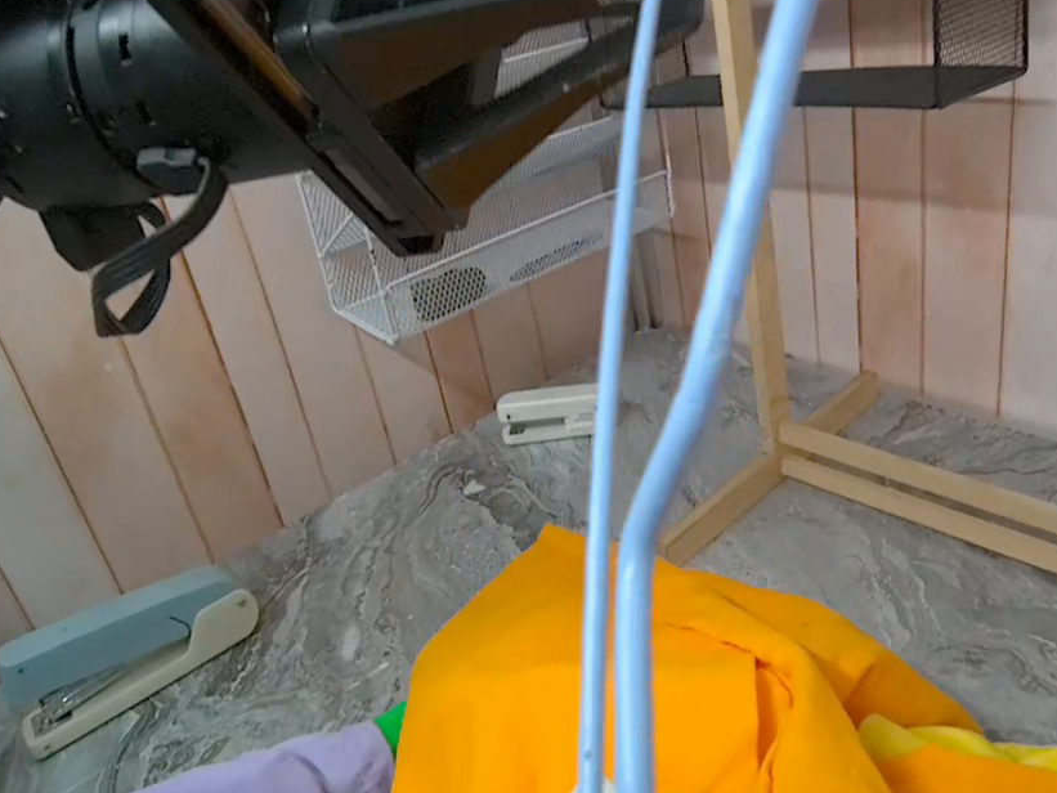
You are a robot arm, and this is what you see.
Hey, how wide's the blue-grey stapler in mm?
65 mm

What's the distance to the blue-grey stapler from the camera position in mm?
561 mm

